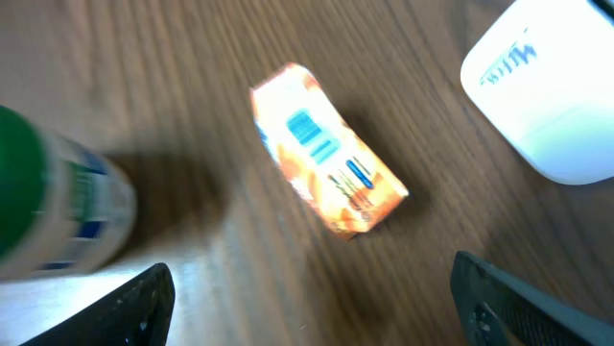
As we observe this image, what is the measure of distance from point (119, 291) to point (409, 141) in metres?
0.154

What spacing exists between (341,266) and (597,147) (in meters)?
0.127

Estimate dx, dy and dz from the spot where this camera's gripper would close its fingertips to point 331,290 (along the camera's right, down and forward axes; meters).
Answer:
(0.014, 0.025, 0.061)

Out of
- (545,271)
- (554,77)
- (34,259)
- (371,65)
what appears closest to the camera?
(34,259)

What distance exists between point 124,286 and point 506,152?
0.191 m

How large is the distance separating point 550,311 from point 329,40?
0.589 ft

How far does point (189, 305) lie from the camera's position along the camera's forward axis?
0.515 feet

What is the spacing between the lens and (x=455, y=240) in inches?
6.36

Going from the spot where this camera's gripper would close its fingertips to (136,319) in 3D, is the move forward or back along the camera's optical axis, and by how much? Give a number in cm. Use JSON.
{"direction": "back", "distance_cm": 2.3}

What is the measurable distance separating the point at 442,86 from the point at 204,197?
155 mm

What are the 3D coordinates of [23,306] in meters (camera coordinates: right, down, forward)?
(-0.144, 0.069, 0.159)

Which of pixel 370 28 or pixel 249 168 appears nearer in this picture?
pixel 249 168

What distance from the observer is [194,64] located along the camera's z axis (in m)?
0.195

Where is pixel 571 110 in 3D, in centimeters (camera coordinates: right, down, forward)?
(11.9, -2.7, 13.7)

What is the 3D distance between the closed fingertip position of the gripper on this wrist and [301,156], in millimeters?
49

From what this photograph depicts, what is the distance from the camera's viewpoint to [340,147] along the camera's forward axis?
0.120 meters

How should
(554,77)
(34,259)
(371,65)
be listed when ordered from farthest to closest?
(371,65)
(554,77)
(34,259)

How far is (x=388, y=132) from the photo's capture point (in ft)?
0.591

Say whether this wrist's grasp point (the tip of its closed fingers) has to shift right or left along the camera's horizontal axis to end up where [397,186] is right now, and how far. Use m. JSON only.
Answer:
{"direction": "right", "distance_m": 0.035}

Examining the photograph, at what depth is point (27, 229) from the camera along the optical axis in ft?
0.351

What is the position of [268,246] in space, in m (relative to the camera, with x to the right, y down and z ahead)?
(-0.019, 0.039, 0.162)

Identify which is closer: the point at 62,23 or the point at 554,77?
the point at 554,77

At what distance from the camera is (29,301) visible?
16.0 cm

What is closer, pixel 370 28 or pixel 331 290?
pixel 331 290

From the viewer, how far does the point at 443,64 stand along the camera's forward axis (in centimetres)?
19.2

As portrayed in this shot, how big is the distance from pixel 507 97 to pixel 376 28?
8.9cm

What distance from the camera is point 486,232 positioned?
0.536 ft
